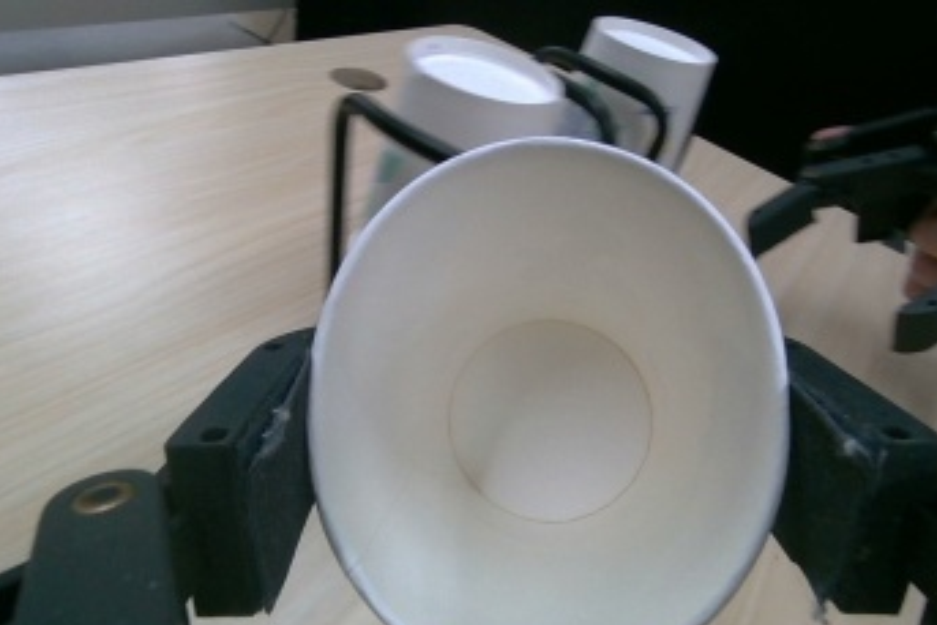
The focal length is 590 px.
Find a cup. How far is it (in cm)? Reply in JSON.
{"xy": [550, 410], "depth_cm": 11.8}
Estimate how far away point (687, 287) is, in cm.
9.3
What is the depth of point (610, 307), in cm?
11.1
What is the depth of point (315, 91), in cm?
47.1
